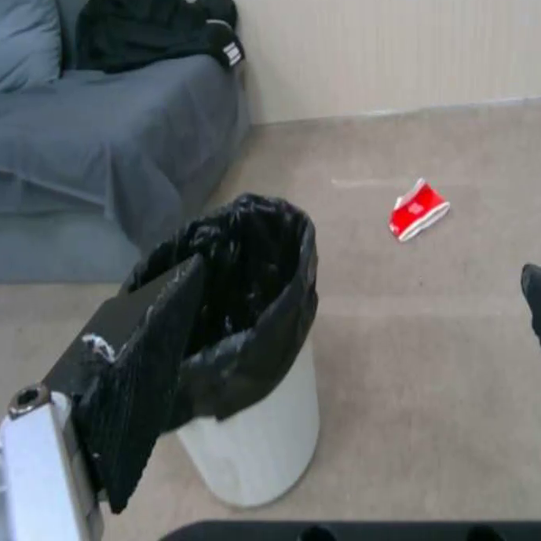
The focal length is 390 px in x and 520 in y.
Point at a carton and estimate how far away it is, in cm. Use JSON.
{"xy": [418, 210], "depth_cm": 92.4}
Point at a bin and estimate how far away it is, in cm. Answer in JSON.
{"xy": [255, 433], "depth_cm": 45.2}
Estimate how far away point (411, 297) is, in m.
0.768
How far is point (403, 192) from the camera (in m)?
1.031
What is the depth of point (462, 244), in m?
0.852
